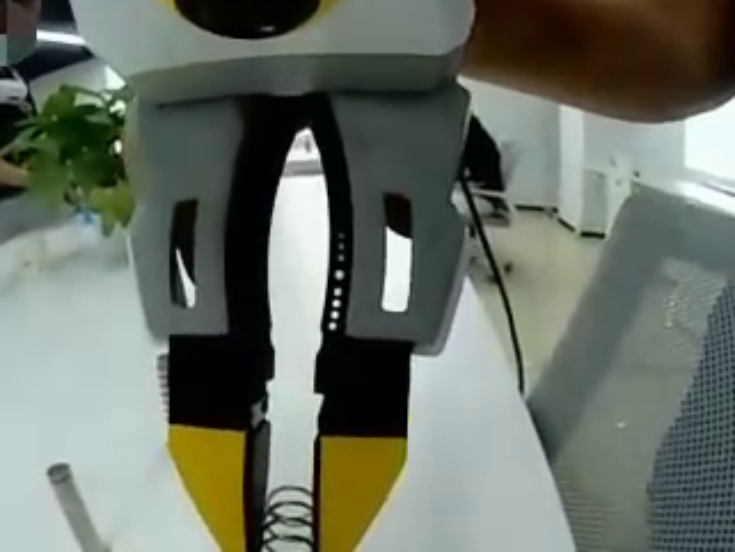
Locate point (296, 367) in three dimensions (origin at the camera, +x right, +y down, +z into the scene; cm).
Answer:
(-5.5, 7.1, 37.2)

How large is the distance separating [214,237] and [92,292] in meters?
0.588

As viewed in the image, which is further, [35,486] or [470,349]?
[470,349]

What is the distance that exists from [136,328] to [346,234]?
1.362 feet

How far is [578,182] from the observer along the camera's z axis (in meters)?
4.346

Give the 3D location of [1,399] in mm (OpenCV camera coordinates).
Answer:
(-307, 93, 314)

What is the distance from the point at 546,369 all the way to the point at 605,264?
86 mm

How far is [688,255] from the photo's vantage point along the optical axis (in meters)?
0.242

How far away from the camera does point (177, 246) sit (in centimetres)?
11.2

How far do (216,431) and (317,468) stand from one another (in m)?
0.026

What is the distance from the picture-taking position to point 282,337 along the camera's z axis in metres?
0.426

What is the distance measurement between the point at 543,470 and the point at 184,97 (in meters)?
0.257

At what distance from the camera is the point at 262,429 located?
116 millimetres

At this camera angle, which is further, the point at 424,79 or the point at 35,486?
the point at 35,486

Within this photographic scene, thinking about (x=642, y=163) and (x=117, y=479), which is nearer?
(x=117, y=479)

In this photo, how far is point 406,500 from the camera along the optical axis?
231 millimetres

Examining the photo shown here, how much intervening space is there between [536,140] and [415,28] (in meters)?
5.281

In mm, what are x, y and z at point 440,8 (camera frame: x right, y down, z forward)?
(15, -50, 79)

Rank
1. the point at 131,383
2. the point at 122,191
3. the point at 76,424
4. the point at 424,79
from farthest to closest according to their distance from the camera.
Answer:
1. the point at 122,191
2. the point at 131,383
3. the point at 76,424
4. the point at 424,79

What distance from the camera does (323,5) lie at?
0.074 m

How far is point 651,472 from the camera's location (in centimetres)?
22.1

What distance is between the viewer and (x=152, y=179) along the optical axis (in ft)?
0.362

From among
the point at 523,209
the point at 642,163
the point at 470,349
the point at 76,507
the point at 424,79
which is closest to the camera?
the point at 424,79
